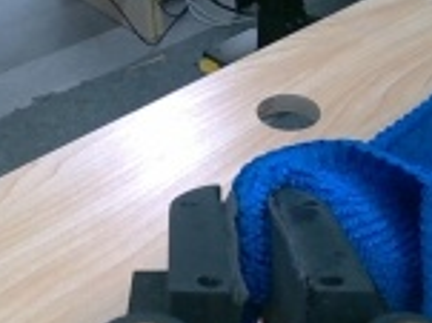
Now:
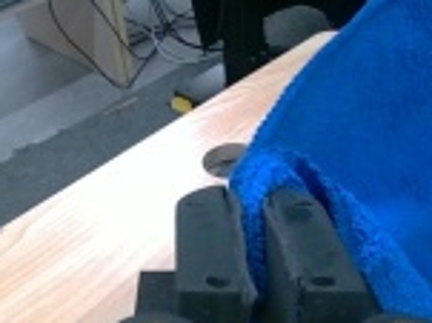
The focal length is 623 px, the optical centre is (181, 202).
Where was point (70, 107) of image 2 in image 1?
[94, 59]
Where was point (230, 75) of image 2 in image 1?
[261, 39]
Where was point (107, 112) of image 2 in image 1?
[132, 68]
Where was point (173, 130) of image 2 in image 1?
[224, 75]
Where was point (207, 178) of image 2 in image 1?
[261, 128]
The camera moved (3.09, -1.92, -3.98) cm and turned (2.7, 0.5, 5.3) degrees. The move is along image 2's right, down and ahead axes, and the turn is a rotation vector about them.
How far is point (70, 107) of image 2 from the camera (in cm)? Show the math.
Match in image 1: (94, 59)
Lens distortion: small
Corrected for the turn = (94, 59) rotated by (-2.7, -0.5, -5.3) degrees = (78, 98)
Disparity in y = 98 - 107 = -9 px, too small to triangulate
Estimated depth: about 177.4 cm
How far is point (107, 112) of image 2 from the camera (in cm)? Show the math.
Match in image 1: (132, 68)
Lens distortion: small
Corrected for the turn = (132, 68) rotated by (-2.7, -0.5, -5.3) degrees = (116, 104)
Disparity in x = 116 - 107 = 9 px, too small to triangulate
Estimated depth: about 172.4 cm
